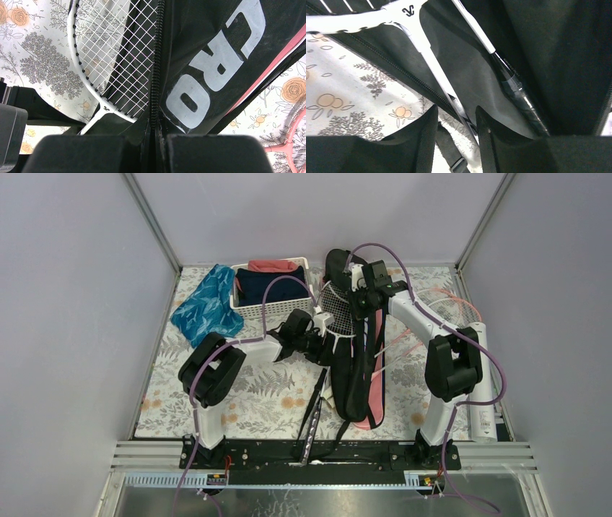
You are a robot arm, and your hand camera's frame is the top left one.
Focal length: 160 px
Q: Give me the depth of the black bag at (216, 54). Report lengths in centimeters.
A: 21.4 cm
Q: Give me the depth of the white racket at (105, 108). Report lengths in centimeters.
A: 20.2 cm
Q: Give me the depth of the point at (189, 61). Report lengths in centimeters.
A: 22.1 cm
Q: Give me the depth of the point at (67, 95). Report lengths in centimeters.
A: 27.8 cm
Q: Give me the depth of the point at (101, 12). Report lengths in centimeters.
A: 24.1 cm
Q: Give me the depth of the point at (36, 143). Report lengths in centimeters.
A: 30.8 cm
